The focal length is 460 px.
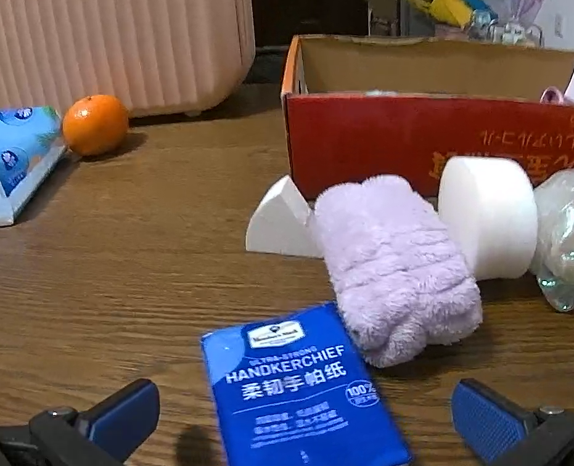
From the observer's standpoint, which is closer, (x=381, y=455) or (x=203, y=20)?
(x=381, y=455)

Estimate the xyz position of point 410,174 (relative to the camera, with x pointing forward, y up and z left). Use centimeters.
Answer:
(28.1, 3.8, -7.7)

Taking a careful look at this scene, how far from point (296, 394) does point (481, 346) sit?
93 millimetres

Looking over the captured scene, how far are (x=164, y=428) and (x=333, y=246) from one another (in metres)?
0.10

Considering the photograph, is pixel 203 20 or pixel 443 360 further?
pixel 203 20

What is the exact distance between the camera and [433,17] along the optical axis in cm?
242.8

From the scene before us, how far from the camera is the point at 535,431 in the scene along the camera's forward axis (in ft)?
0.26

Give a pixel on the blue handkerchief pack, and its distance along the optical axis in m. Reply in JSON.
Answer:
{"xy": [301, 401], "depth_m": 0.139}

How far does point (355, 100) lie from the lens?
25.4cm

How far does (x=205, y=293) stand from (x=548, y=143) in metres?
0.23

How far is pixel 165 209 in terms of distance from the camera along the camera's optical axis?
30.7 cm

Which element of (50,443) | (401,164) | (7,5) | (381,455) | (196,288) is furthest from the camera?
(7,5)

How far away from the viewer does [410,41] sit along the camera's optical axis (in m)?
0.44

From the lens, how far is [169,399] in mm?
175

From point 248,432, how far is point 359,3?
4818 mm

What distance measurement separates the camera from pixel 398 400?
166mm

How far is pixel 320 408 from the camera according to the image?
13.7cm

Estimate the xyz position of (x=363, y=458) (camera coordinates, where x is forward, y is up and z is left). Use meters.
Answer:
(0.121, -0.065, -0.022)

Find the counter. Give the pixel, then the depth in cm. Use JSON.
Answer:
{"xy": [63, 290], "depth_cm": 24.1}
